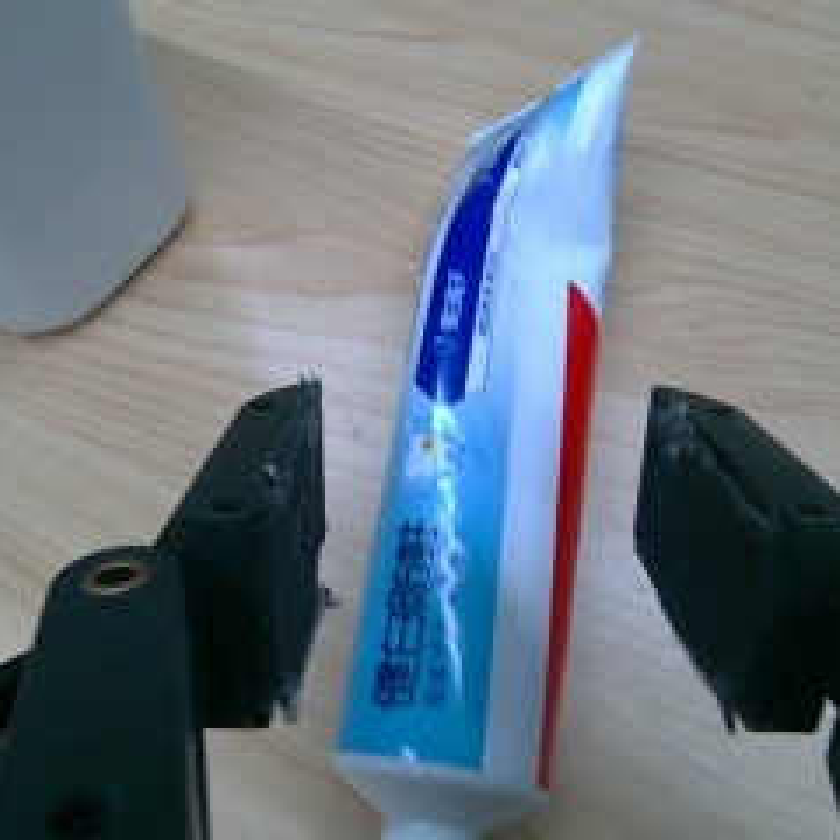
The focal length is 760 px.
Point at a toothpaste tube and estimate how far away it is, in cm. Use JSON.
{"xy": [463, 638], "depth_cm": 12.4}
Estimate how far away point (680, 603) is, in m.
0.090
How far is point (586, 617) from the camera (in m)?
0.163
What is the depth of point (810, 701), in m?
0.076
